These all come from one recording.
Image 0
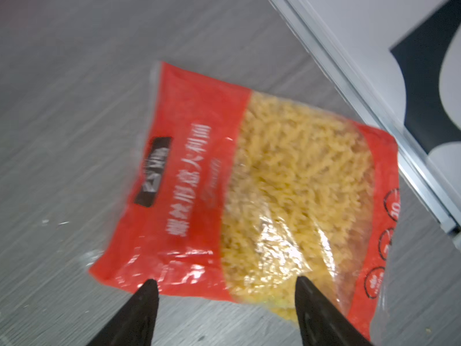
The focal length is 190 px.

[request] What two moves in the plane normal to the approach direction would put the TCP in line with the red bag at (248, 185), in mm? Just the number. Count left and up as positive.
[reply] -16, 20
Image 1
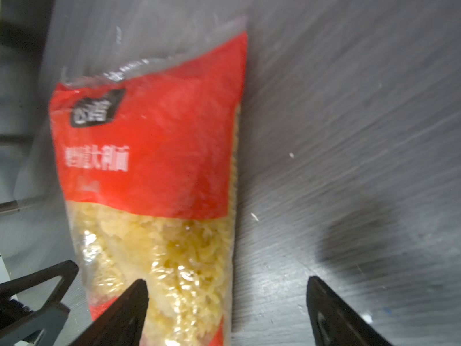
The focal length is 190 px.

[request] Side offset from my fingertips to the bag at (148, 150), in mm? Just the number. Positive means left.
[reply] 42
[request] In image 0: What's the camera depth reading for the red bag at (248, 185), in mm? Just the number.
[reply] 136
